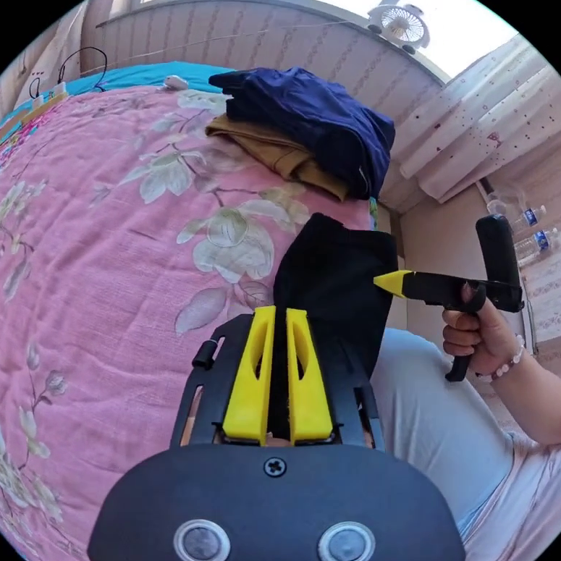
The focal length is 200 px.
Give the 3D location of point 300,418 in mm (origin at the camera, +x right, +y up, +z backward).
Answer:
(7, -47, -59)

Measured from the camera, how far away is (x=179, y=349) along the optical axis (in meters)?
0.16

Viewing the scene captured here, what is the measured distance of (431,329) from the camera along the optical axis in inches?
35.45

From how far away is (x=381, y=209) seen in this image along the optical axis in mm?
1352

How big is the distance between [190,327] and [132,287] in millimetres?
70

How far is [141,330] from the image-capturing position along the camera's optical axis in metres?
0.15

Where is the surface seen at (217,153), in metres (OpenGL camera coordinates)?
(-0.087, 0.179, -0.251)

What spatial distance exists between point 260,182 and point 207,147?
0.330 ft

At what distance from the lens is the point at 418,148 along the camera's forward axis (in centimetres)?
81.5

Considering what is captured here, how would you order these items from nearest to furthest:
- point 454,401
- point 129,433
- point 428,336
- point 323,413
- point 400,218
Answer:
1. point 323,413
2. point 129,433
3. point 454,401
4. point 428,336
5. point 400,218

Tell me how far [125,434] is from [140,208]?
0.743 ft

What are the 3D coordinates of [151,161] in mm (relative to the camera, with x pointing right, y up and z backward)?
(-170, 164, -218)

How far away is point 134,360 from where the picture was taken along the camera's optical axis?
14.0 cm

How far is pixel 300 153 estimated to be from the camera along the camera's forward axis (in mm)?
244

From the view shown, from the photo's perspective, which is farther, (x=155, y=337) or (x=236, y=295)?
(x=236, y=295)

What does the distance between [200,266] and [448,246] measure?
4.226 ft

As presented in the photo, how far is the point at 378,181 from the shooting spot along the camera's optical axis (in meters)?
0.27

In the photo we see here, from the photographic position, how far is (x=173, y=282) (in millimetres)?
177

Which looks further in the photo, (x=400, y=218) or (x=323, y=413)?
(x=400, y=218)

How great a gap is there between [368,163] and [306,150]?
0.08m

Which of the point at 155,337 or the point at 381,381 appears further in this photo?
the point at 381,381

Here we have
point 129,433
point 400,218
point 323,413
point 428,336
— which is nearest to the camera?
point 323,413

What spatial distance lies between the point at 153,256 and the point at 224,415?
0.572ft
